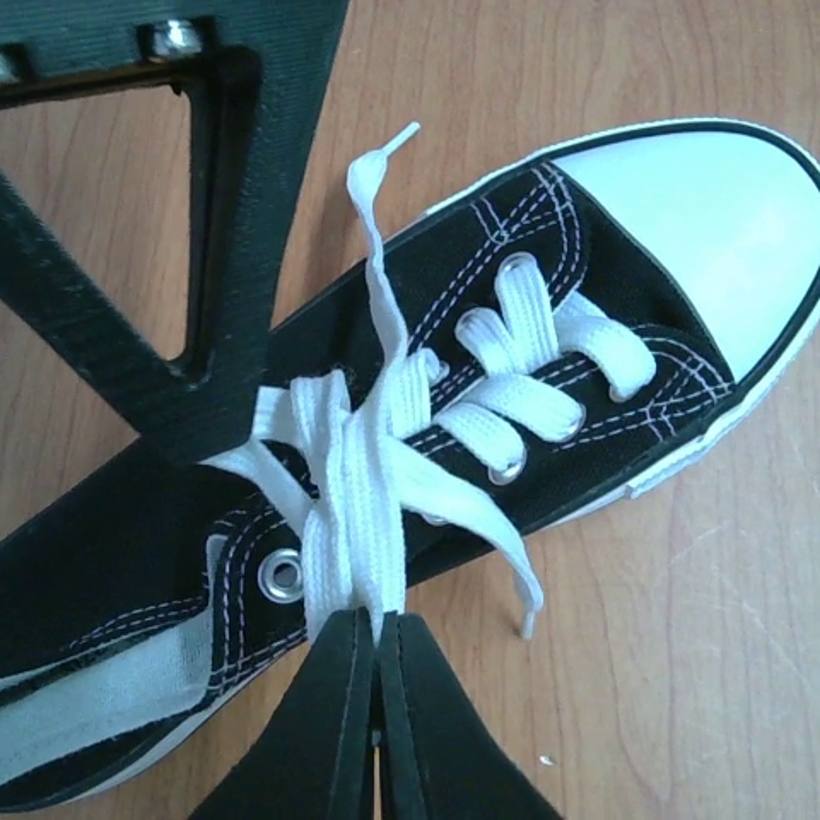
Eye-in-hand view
<question>To shift a zoomed-in viewing window from the toe cap located at (726, 209) over to the shoe, would the window move right or left?</question>
<answer>left</answer>
<question>A cursor meant for the toe cap located at (726, 209) was placed on the shoe by mistake. Which direction, as seen in this photo, corrects it: left or right?</question>
<answer>right</answer>
